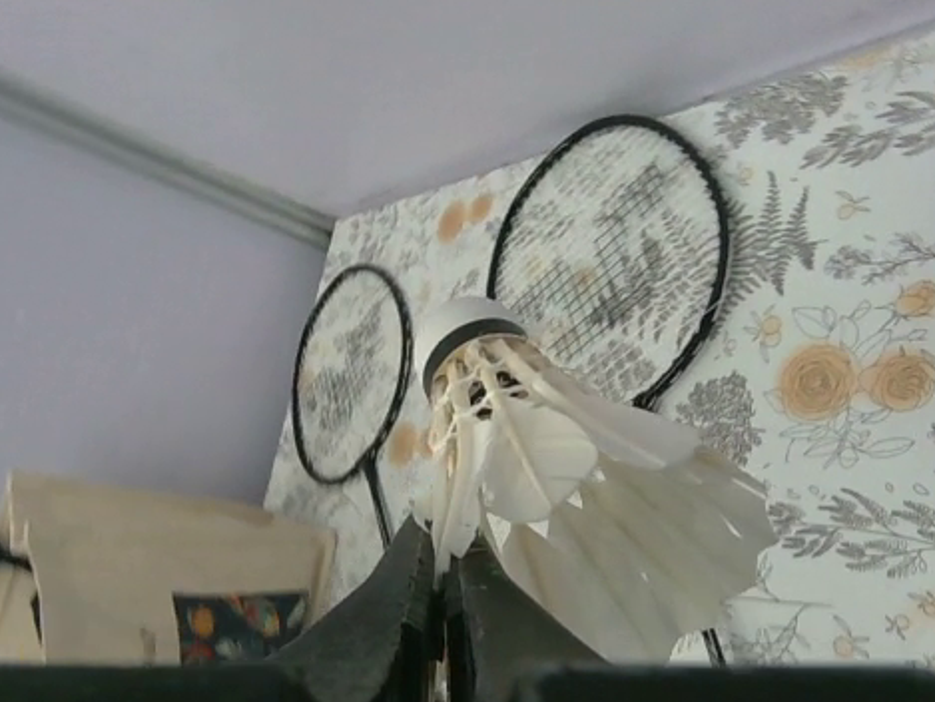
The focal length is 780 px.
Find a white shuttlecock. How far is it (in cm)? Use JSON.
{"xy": [640, 529], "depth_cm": 14.1}
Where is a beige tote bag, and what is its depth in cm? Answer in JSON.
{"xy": [94, 575], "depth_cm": 57.4}
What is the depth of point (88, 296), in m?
0.786
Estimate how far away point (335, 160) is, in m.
0.742
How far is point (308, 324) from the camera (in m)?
0.865
